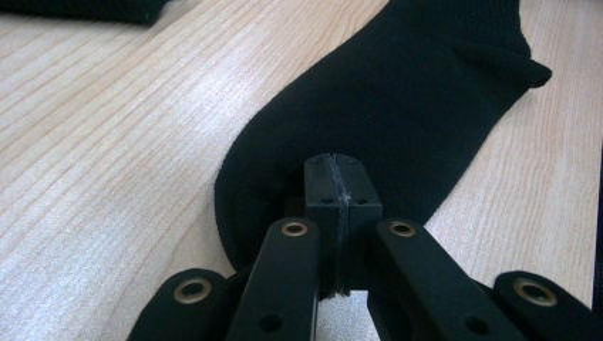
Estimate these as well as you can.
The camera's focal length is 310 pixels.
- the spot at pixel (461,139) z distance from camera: 5in.
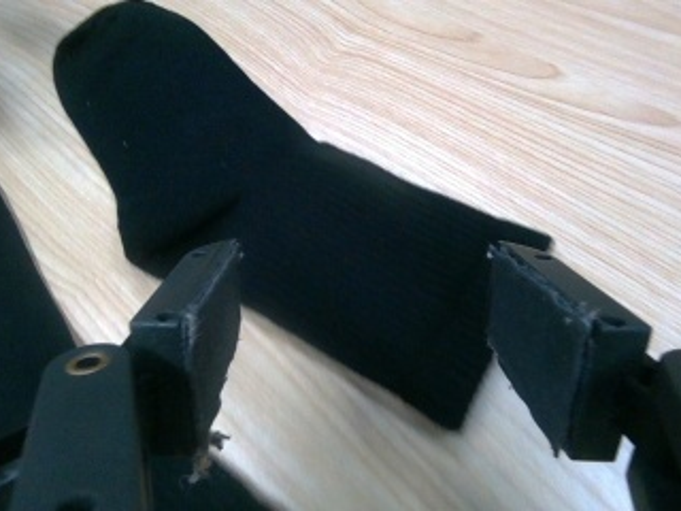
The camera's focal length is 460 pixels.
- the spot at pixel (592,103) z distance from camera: 8in.
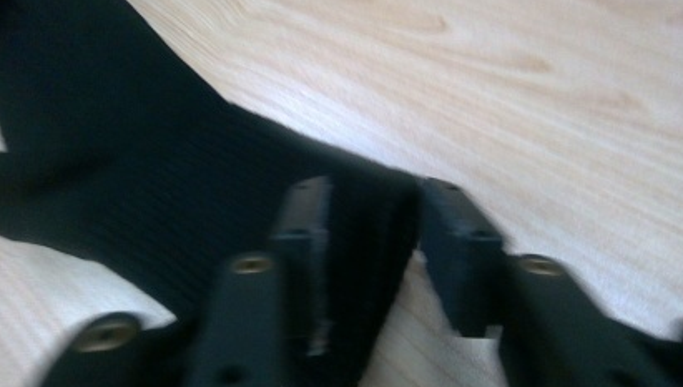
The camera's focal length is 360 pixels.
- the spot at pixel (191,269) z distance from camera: 4in.
